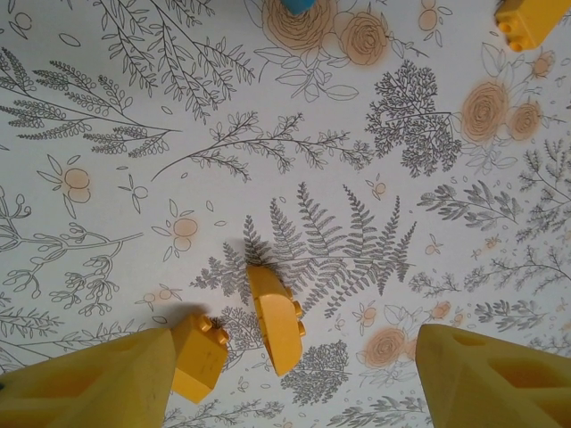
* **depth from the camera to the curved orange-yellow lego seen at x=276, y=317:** 0.197 m
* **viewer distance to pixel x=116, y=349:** 0.078 m
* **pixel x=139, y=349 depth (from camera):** 0.077 m
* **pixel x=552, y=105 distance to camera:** 0.257 m
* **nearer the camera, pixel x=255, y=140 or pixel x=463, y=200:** pixel x=255, y=140
